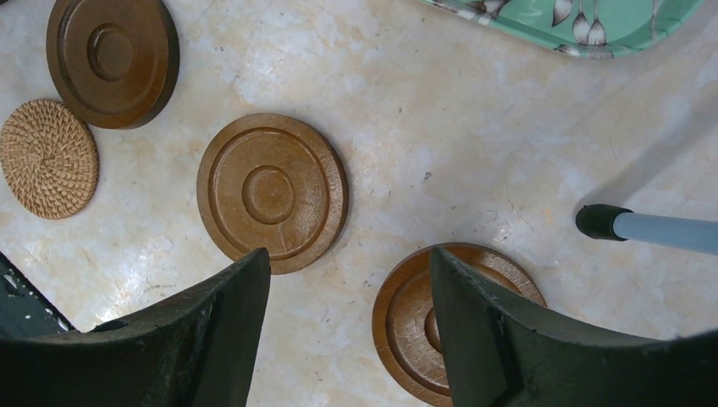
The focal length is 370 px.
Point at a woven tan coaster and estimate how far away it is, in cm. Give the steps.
Location: (48, 150)
Endpoints: (23, 103), (74, 212)
Apparent size = sqrt((74 - 23)^2 + (212 - 103)^2) = 120 px
Real size: about 9.7 cm
Depth = focal length * real size / apparent size = 370 * 9.7 / 120 = 29.9 cm
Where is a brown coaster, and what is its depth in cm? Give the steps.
Location: (273, 190)
Endpoints: (200, 167), (346, 218)
Apparent size = sqrt((346 - 200)^2 + (218 - 167)^2) = 155 px
Real size: about 11.0 cm
Depth = focal length * real size / apparent size = 370 * 11.0 / 155 = 26.3 cm
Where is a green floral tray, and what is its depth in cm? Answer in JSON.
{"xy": [589, 29], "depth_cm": 19.5}
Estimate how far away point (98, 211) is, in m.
0.299
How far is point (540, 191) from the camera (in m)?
0.216
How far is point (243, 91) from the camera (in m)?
0.253
